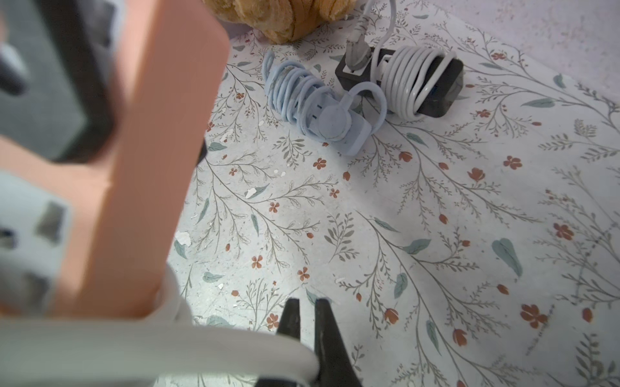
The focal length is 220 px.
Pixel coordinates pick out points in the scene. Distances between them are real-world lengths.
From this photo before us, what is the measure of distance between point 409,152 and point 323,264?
165 millimetres

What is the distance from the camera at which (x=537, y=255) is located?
0.194 m

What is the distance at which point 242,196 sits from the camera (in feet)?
0.937

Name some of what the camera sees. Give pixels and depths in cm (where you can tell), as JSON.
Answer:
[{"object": "brown plush", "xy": [285, 16], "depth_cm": 35.7}, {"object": "cord", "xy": [168, 348]}, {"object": "pale blue power strip", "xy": [315, 104], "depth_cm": 26.5}]

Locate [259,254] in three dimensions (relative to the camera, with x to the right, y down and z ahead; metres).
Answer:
(-0.054, 0.069, 0.245)

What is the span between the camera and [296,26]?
389 mm

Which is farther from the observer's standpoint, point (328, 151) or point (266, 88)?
point (266, 88)

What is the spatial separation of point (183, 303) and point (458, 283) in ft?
0.726

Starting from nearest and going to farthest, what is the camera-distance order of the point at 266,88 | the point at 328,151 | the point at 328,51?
the point at 328,151, the point at 266,88, the point at 328,51

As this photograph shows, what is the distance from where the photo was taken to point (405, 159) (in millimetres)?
264

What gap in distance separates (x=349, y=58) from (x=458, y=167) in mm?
187

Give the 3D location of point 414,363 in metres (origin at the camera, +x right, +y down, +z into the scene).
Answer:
(0.087, 0.133, 0.177)

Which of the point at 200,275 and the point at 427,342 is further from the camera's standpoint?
the point at 200,275

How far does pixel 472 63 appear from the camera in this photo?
0.314 m

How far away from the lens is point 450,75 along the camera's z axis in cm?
22.8

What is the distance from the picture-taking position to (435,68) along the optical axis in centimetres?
23.5

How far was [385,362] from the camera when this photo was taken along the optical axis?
0.181 m

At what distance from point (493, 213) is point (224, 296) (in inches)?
11.34
